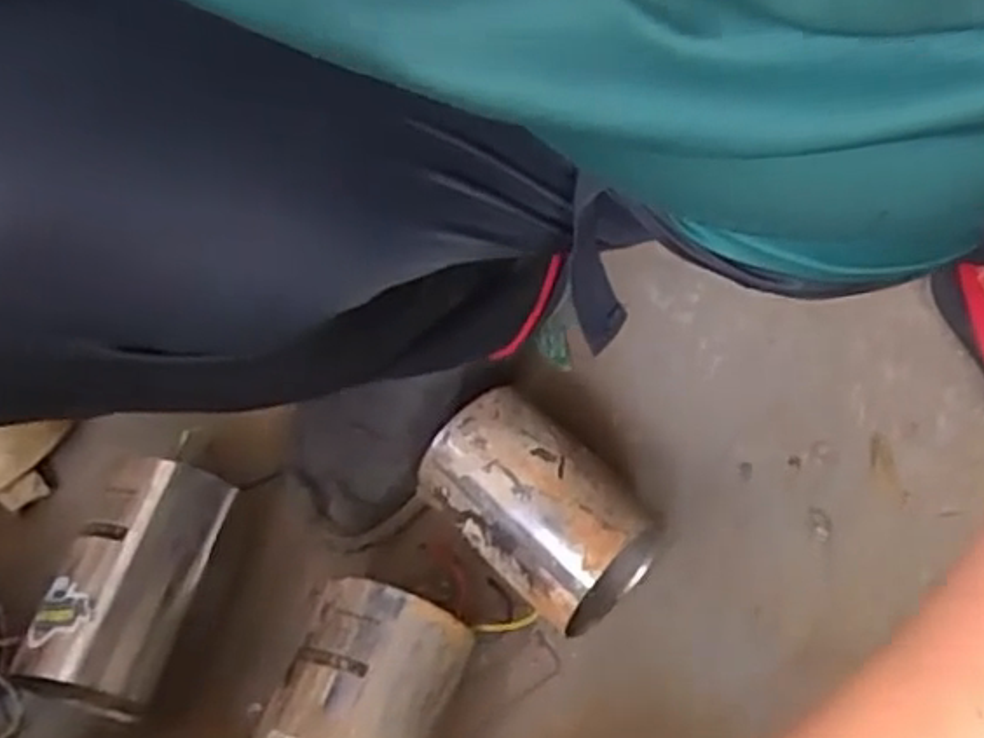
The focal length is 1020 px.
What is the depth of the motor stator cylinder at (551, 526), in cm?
62.2
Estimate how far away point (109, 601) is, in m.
0.57
